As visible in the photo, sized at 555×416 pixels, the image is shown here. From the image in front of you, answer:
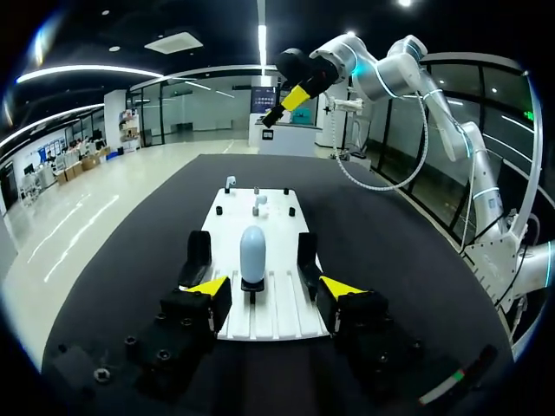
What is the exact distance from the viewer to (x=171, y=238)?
234 millimetres

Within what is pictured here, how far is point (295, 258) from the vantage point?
0.216m

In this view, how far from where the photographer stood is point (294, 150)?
247.4cm

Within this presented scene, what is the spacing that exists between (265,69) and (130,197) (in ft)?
15.440

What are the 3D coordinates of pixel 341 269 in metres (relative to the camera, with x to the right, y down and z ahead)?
(0.075, 0.073, 0.209)

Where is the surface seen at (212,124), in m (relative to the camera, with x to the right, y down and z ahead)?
(-1.980, -2.514, 4.602)

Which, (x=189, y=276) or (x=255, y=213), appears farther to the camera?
(x=255, y=213)

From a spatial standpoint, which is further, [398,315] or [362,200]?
[362,200]

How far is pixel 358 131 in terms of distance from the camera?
9.338 feet

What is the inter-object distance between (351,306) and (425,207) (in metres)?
2.755

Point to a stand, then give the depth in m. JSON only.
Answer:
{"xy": [253, 294], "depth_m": 0.163}

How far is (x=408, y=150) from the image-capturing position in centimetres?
233.3

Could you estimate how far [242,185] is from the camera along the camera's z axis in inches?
16.49

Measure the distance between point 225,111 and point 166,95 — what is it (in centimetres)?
212.2

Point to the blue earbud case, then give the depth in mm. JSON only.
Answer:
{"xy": [253, 255], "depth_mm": 149}

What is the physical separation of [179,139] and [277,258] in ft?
19.101

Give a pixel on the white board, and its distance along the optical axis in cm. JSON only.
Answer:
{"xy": [282, 319], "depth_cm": 14.4}

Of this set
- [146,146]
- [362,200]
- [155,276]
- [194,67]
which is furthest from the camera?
[146,146]

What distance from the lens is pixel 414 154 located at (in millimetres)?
2203

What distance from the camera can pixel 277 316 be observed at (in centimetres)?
14.6
